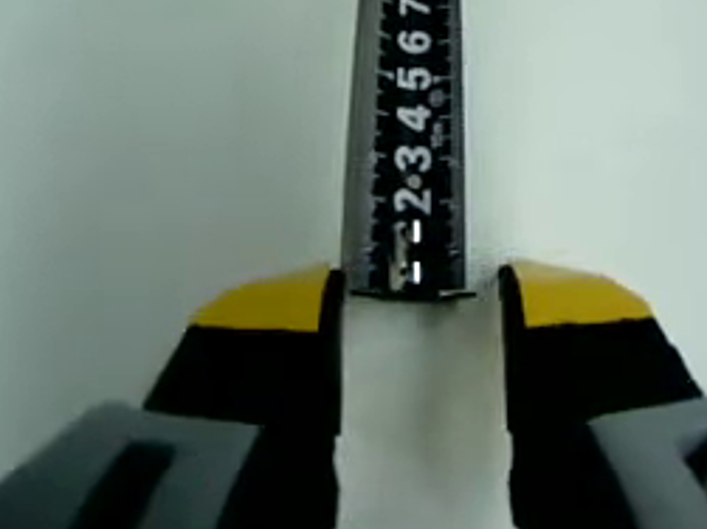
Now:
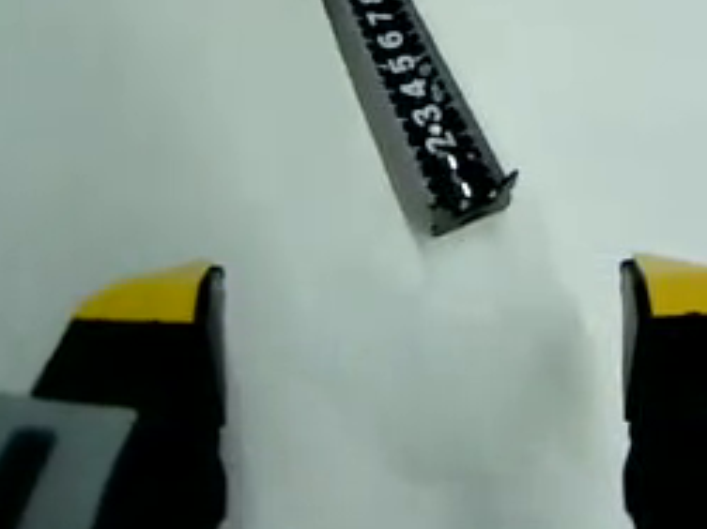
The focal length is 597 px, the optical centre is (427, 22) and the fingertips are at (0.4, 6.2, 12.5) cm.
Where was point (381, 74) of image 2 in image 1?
[383, 51]
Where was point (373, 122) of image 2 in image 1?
[356, 81]
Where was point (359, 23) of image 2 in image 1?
out of view
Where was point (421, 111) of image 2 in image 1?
[409, 105]
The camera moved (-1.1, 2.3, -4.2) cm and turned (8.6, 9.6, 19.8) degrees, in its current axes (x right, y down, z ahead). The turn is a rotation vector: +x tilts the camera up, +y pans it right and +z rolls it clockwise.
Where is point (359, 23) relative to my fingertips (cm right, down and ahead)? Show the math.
Match in image 1: out of view, so can't triangulate
Estimated depth ≈ 19.2 cm
Right of the camera = (x - centre x) × depth / focal length = (359 - 427) × 19.2 / 597 = -2.2 cm
Down from the camera = (y - centre y) × depth / focal length = (23 - 22) × 19.2 / 597 = 0.0 cm
Offset = (right, down, depth) - fingertips = (-2.2, 0.0, 19.2) - (0.4, 6.2, 12.5) = (-2.6, -6.2, 6.7) cm
Between the fingers? no
